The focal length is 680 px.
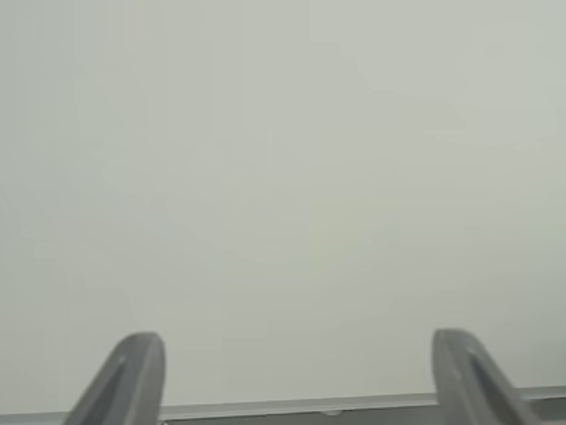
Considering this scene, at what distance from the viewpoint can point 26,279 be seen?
2.270 ft

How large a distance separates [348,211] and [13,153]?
335 mm

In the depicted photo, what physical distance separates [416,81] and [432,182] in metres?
0.114

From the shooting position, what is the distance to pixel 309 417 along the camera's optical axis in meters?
0.895

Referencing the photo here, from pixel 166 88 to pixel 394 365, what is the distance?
438mm

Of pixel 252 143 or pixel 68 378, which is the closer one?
pixel 252 143

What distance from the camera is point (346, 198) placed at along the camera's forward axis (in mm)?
719

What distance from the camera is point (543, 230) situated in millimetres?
785

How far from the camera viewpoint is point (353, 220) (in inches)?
28.88

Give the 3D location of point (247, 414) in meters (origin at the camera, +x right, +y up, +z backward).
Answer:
(-0.043, -0.249, -0.819)

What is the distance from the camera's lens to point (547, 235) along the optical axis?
0.790m

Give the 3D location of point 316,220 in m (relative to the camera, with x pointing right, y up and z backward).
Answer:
(0.036, -0.010, -0.725)

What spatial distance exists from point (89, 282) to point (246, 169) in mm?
202

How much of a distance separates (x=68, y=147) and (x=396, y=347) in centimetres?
44.5

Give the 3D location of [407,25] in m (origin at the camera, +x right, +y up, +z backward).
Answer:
(0.119, 0.178, -0.653)

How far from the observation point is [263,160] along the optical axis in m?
0.684

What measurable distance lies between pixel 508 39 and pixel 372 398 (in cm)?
45.7

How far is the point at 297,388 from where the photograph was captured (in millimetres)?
819

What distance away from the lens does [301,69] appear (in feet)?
2.139

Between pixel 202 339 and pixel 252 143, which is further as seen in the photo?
pixel 202 339
